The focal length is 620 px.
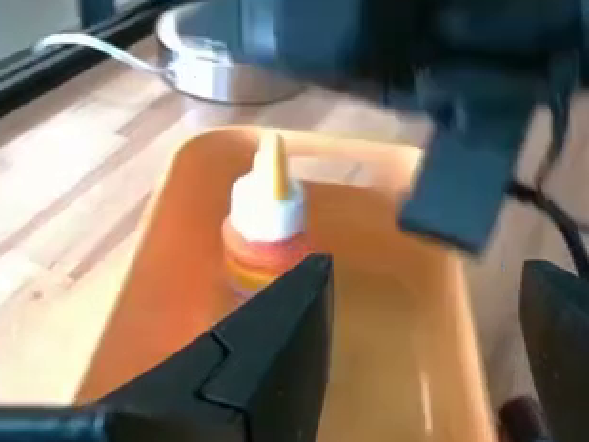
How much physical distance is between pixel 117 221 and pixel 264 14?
0.818 feet

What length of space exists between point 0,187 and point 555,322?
37.1 cm

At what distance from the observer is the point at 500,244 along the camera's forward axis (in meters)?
0.377

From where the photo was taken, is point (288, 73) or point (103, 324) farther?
point (103, 324)

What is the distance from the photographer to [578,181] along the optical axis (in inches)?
17.15

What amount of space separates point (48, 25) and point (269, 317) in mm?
2801

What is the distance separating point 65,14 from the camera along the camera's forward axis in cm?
267.4

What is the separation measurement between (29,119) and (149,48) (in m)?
0.127

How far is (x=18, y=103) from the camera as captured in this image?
45.8 cm

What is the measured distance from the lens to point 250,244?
0.799 feet

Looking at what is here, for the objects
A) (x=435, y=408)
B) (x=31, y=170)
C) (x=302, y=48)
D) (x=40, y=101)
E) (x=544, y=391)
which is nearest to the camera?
(x=544, y=391)

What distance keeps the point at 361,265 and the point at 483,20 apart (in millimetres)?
189

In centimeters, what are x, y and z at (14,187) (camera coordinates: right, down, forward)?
(-16.4, -2.1, 39.2)

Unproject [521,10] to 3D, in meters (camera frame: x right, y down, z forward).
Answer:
(0.069, -0.064, 0.176)

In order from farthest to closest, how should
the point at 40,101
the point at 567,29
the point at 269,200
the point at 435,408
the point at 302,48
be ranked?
the point at 40,101 > the point at 435,408 > the point at 269,200 > the point at 567,29 > the point at 302,48

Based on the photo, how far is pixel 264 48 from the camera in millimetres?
148

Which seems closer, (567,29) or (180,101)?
(567,29)

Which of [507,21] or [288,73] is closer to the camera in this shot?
[288,73]

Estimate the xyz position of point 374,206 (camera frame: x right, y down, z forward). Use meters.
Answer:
(0.043, -0.008, 0.322)

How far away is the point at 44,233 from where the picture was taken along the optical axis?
36.4 cm

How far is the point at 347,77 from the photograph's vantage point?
0.491 ft

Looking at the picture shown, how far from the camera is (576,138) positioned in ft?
1.581

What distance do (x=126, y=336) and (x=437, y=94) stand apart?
5.39 inches
